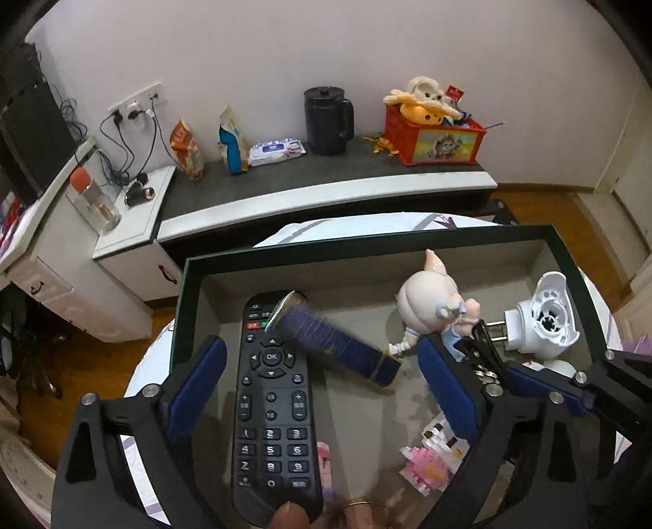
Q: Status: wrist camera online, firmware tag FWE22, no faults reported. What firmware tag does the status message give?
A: The firmware tag is FWE22.
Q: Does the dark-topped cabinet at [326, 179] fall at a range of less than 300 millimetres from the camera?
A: No
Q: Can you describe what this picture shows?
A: A gripper with blue-padded jaws reaches over an open box holding a black remote control, a pig figurine, a white plug-in device and other small items, with a low cabinet against the wall behind it.
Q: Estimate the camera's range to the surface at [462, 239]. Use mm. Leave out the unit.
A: 147
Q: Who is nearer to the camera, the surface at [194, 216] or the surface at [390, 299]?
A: surface at [390, 299]
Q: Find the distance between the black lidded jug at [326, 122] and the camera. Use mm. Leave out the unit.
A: 694
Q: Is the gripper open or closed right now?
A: It is open.
